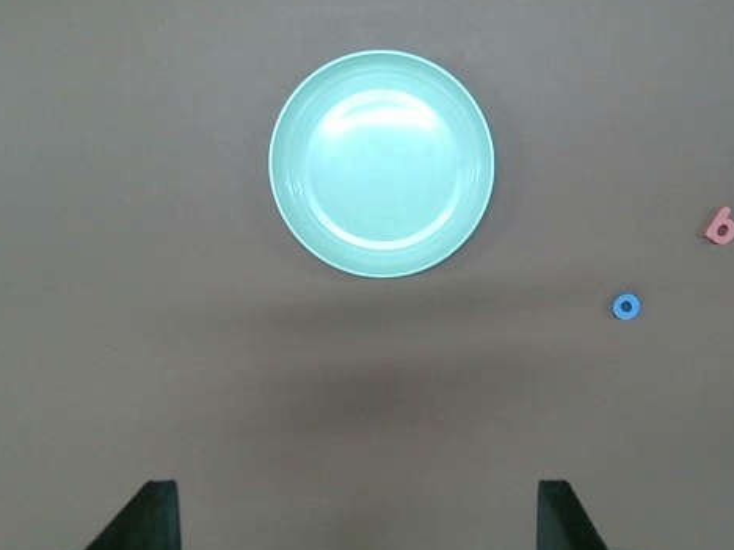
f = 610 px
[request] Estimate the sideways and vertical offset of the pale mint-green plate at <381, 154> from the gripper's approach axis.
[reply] Left 0.2 in, up 5.0 in.
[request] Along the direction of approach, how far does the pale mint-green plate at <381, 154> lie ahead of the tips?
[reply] About 15.4 in.
